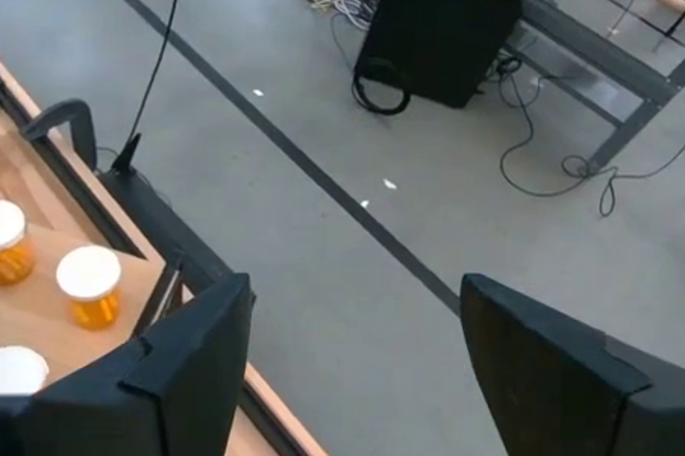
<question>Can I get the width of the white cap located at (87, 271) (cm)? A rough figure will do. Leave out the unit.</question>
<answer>5</answer>
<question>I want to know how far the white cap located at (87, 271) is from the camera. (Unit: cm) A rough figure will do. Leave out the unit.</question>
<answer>37</answer>
